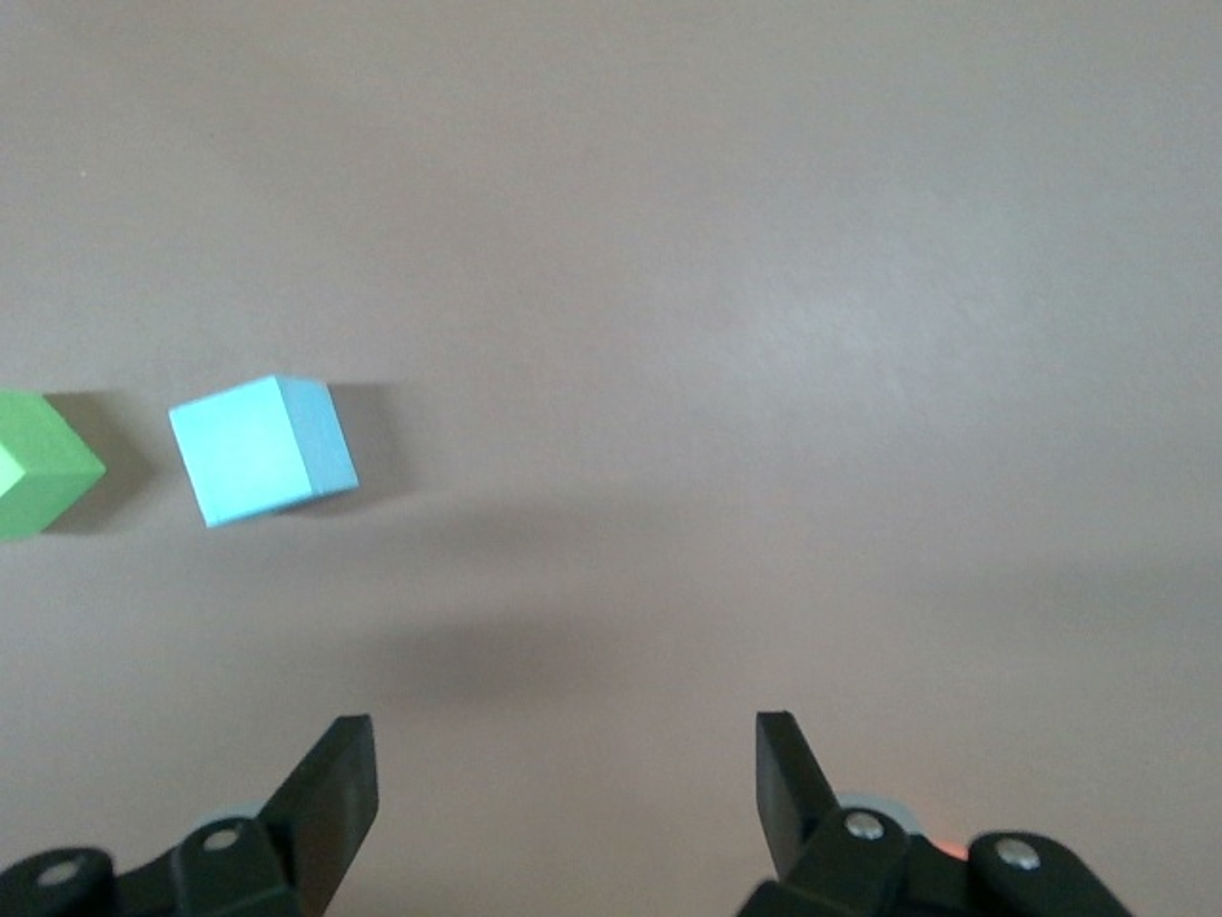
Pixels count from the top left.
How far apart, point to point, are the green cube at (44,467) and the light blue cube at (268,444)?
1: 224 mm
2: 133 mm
2: 133 mm
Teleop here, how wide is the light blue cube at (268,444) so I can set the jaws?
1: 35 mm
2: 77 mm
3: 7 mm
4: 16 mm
2: 77 mm
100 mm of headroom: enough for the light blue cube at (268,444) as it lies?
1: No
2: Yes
2: Yes
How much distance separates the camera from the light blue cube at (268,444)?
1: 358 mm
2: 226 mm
1: 358 mm
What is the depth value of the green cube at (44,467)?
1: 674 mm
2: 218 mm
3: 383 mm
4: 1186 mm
3: 383 mm
